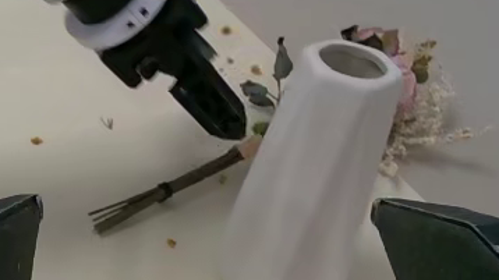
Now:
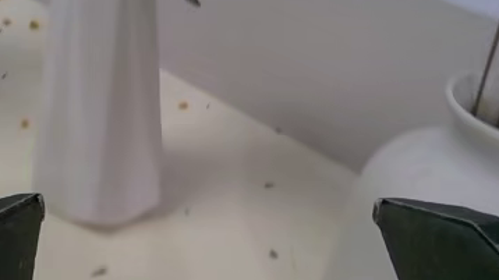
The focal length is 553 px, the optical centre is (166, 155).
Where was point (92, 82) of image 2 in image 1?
[302, 193]
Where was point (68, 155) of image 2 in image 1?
[258, 248]
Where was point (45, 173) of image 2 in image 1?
[230, 253]
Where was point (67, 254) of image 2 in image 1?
out of view
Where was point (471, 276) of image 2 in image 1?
on the gripper
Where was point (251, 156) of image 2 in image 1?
out of view
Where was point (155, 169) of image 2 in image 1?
out of view
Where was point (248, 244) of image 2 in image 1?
out of view
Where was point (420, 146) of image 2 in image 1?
out of view
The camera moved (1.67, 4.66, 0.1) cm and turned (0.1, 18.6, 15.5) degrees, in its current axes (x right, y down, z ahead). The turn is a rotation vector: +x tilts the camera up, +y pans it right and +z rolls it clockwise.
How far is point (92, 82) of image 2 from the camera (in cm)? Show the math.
In image 1: (302, 193)
Lens distortion: small
Without the rotation = (302, 193) rotated by (-0.1, -18.6, -15.5) degrees = (127, 180)
Disparity in y = 180 - 82 = 98 px
Pixels from centre = 180 - 155 = 25 px
Depth = (focal length * move down - pixels from centre * move ahead) / disparity = (553 * 4.66 - 25 * 0.1) / 98 = (2576.98 - 2.5) / 98 = 2574.48 / 98 = 26.3 cm
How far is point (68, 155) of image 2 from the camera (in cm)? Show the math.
In image 1: (258, 248)
Lens distortion: small
Without the rotation = (258, 248) rotated by (-0.1, -18.6, -15.5) degrees = (101, 245)
Disparity in y = 245 - 155 = 90 px
Pixels from centre = 245 - 155 = 90 px
Depth = (focal length * move down - pixels from centre * move ahead) / disparity = (553 * 4.66 - 90 * 0.1) / 90 = (2576.98 - 9) / 90 = 2567.98 / 90 = 28.5 cm
